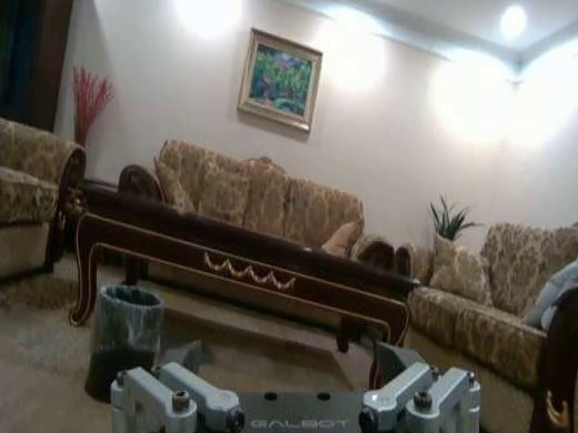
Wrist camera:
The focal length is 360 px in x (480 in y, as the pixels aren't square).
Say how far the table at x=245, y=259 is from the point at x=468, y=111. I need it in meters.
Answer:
About 3.31 meters.
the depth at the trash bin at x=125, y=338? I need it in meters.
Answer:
About 1.14 meters.
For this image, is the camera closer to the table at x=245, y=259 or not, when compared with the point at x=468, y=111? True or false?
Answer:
True.
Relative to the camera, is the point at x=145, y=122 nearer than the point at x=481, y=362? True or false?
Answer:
False.
